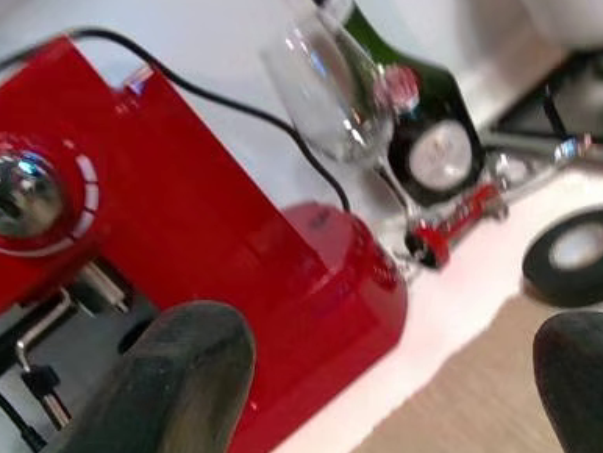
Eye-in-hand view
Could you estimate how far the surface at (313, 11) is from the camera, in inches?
19.1in.

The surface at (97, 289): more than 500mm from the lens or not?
No.

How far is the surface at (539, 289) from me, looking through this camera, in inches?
14.2in.

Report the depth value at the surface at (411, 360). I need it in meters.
0.407m.

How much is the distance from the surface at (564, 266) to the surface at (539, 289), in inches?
0.8in.

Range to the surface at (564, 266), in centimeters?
35.8cm.

